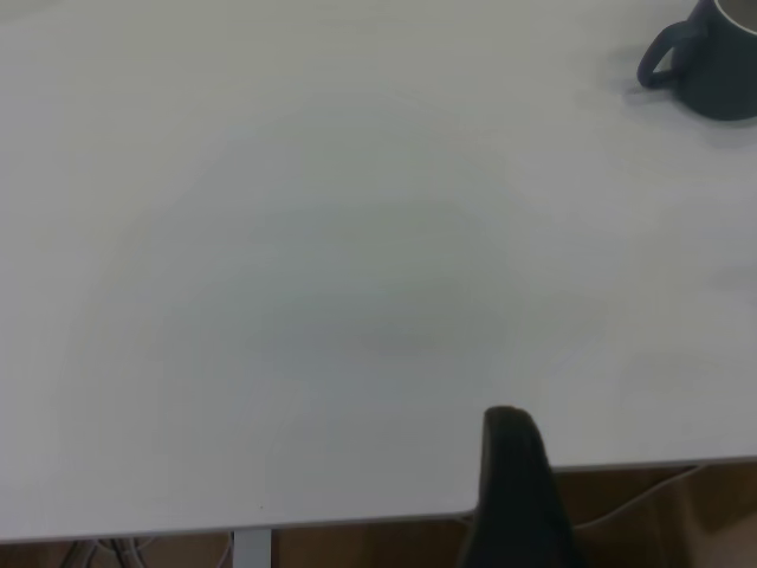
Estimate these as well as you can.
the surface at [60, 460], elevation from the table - 0.0 centimetres
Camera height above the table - 46.6 centimetres
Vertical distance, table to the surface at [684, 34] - 7.3 centimetres
